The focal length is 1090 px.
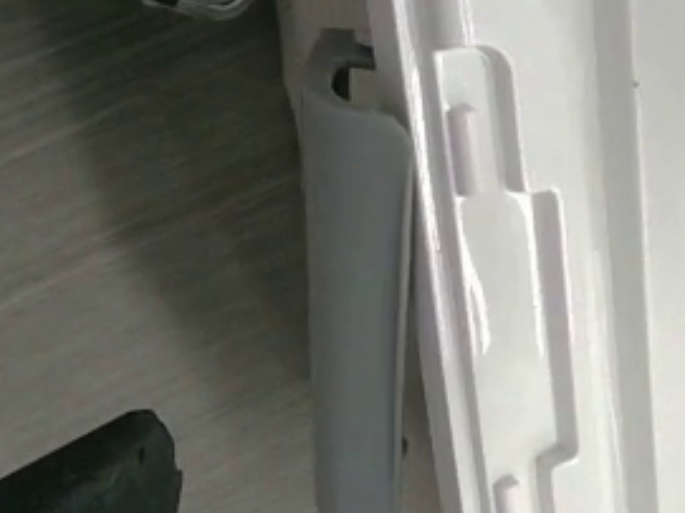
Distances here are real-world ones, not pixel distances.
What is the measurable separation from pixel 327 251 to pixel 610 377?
61mm

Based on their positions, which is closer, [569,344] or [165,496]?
[165,496]

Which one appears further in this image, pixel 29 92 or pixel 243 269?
pixel 243 269

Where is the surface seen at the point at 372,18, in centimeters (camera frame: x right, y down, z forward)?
(0.6, -3.9, 18.5)

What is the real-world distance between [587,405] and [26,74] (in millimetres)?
178

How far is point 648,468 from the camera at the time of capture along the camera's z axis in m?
0.22

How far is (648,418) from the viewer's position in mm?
212

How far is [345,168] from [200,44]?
14.0 centimetres

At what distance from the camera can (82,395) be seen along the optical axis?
33.1 cm

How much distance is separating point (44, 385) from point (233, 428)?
0.193 ft

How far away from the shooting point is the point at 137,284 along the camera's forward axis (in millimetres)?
330

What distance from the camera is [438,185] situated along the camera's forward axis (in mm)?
188

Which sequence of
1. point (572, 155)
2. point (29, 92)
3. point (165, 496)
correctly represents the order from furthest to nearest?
1. point (29, 92)
2. point (572, 155)
3. point (165, 496)

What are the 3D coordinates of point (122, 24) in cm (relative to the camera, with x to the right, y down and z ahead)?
(-5.7, -6.2, 31.1)

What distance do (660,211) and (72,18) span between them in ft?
0.57

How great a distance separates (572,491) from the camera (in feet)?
0.69

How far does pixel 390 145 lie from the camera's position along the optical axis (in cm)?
18.7

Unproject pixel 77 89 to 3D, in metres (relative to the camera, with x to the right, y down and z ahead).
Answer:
(-0.069, -0.044, 0.311)

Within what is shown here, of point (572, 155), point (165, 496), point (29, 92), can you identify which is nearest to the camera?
point (165, 496)

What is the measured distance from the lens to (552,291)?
200 millimetres

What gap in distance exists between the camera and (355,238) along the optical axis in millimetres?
197

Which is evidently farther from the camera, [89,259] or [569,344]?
[89,259]

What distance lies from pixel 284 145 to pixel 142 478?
20.8cm
